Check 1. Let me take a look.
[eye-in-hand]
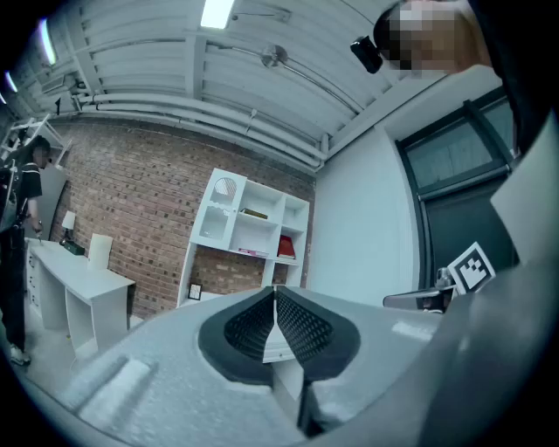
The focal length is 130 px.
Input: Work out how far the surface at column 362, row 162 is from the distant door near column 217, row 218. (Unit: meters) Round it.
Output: 1.6 m
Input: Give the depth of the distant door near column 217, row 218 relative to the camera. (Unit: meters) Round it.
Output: 1.0 m
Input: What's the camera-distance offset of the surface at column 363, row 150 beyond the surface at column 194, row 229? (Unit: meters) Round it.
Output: 0.3 m
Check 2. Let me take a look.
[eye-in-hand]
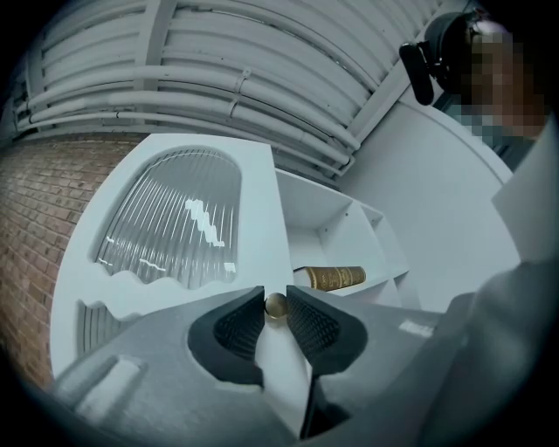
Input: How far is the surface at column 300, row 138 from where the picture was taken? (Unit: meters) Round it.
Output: 0.8 m
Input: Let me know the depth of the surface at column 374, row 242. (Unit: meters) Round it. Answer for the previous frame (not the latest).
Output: 1.0 m
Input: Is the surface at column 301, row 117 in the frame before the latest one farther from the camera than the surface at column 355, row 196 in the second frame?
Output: Yes
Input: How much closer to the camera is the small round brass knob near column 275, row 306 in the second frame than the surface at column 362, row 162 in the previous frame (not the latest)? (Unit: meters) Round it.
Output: 1.1 m
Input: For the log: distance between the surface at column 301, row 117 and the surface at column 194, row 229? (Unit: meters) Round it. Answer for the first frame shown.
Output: 1.7 m
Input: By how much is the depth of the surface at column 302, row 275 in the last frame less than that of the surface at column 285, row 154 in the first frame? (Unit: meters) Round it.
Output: 1.4 m
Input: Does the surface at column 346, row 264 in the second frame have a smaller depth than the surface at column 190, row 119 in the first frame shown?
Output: Yes
